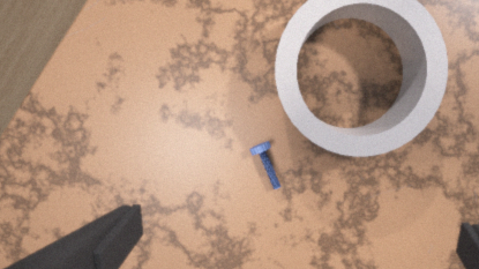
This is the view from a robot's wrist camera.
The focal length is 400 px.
For the TCP to reach the roll of tape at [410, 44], what translation is needed in the TCP frame, in centimetres? Reply in plain English.
Expressed in the hand's own frame, the displacement to the roll of tape is 6.5 cm to the right, 3.2 cm up and 16.1 cm forward.
What is the remaining forward travel for the fingers to reach the bolt, in centimetres? Reply in plain English.
Along the tool axis, the bolt sits beyond the tool tip by 15.7 cm.
How much reach is still needed along the approach axis to get level with the surface at [135, 185], in centimetres? Reply in plain English.
The along-axis distance from the fingertips to the surface at [135, 185] works out to 15.6 cm.
How far should the end effector advance along its axis to be level with the surface at [281, 133], in centimetres? Reply in plain English.
The gripper's remaining advance to be level with the surface at [281, 133] is 17.0 cm.
Lateral shift needed to align the end effector with the bolt, in centimetres? Reply in plain English.
Lining my fingers up with the bolt takes a sideways move of 2.7 cm to the left.
Can you confirm the jaws are lined up with the surface at [281, 133] to within 2 cm? True or false?
False
